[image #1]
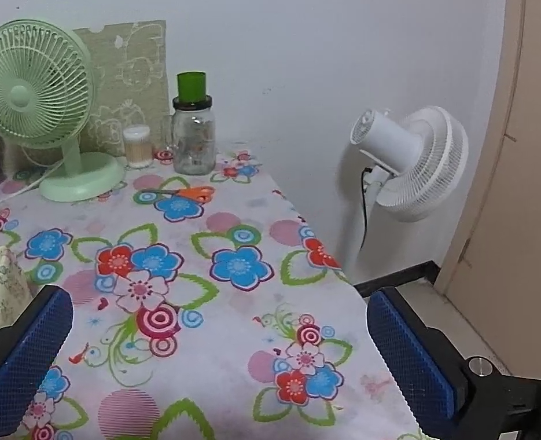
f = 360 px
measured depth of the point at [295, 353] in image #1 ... 35.7cm.
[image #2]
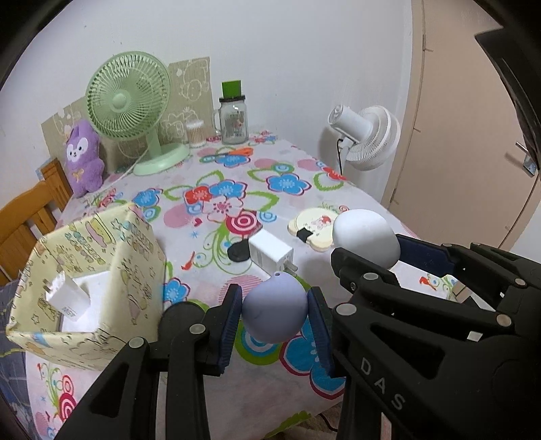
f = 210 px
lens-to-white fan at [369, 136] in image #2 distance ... 65.3cm.
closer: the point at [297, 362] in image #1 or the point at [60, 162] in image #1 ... The point at [297, 362] in image #1.
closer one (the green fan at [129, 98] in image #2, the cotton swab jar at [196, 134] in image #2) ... The green fan.
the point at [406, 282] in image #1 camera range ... 146.7cm.
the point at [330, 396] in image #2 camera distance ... 14.3cm.
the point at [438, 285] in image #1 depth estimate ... 142.8cm.
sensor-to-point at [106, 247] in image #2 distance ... 20.2cm.
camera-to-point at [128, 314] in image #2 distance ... 12.4cm.
